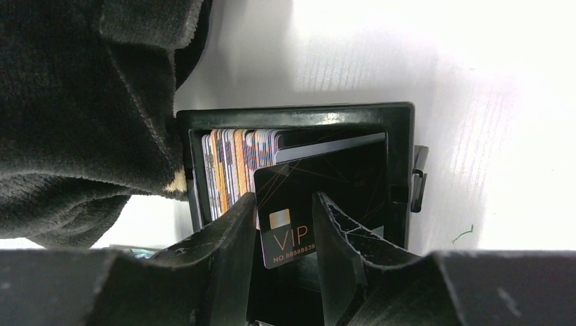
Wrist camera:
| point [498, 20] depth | 15 centimeters |
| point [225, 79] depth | 23 centimeters |
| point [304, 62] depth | 20 centimeters |
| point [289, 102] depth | 21 centimeters |
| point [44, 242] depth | 16 centimeters |
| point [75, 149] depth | 13 centimeters |
